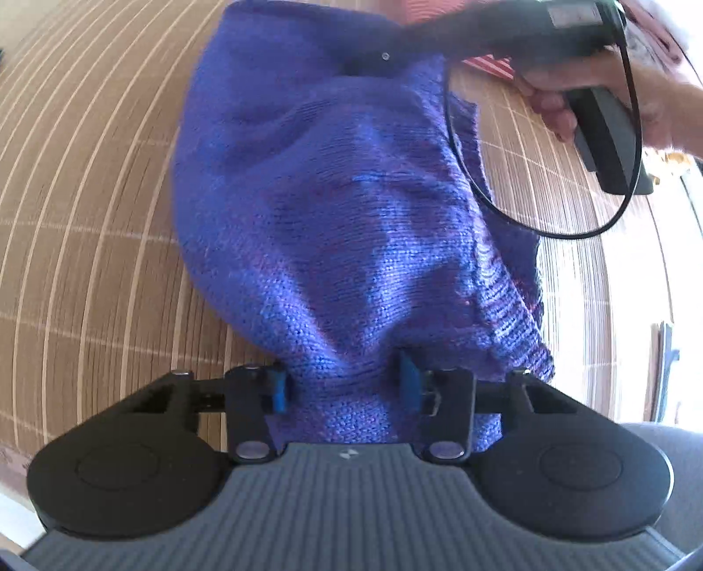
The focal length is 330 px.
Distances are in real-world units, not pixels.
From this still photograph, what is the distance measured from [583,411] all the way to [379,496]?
60 millimetres

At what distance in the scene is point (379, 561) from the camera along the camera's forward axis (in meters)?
0.04

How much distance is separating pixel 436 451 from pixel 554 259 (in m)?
0.26

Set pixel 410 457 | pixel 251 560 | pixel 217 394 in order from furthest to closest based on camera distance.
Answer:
1. pixel 217 394
2. pixel 410 457
3. pixel 251 560

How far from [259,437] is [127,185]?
0.21 meters

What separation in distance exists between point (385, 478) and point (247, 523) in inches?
1.02

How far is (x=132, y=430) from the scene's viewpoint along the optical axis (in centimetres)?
5.8

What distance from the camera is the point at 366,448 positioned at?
2.46 inches

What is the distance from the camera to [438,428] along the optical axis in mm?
70

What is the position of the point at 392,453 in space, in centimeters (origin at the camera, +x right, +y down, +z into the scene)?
(0.8, 3.3, 6.0)

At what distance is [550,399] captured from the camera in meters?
0.08

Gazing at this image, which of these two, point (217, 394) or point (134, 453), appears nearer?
point (134, 453)

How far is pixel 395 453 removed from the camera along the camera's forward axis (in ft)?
0.20

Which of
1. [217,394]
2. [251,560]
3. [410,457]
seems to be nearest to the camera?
[251,560]

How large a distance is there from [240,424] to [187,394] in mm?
22

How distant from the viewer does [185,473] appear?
4.9 cm

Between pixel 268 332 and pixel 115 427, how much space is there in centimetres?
6.9

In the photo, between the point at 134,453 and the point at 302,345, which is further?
the point at 302,345

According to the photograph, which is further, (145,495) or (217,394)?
(217,394)

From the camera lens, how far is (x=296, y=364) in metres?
0.12

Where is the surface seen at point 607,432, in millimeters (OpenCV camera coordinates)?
(60, 34, 55)

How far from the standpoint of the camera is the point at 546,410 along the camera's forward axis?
7.8 cm

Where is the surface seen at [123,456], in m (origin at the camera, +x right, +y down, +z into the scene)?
(-0.048, 0.035, 0.049)
